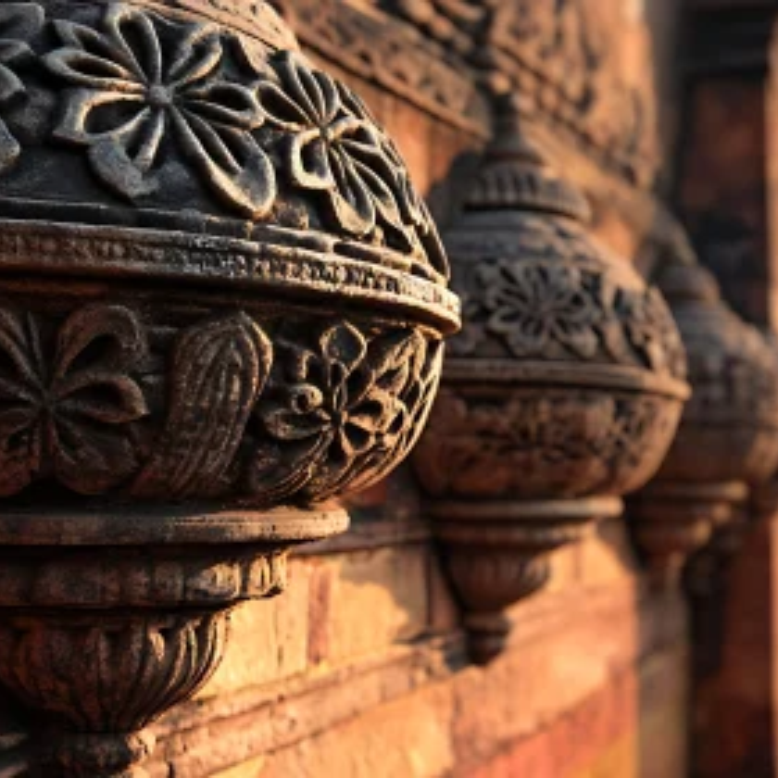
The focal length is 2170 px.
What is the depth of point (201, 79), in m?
1.097
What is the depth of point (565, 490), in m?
1.572
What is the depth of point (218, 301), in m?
1.059
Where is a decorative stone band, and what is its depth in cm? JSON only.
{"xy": [109, 254], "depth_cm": 103.0}
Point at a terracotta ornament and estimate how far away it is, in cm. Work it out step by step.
Location: (537, 387)
Endpoints: (487, 659), (509, 109)
Size in the image = √((509 − 487)² + (659 − 109)²) = 550 px
Physical size ≈ 39.6 cm
Distance from the camera = focal length × physical size / size in the image = 2170 × 39.6 / 550 = 156.2 cm
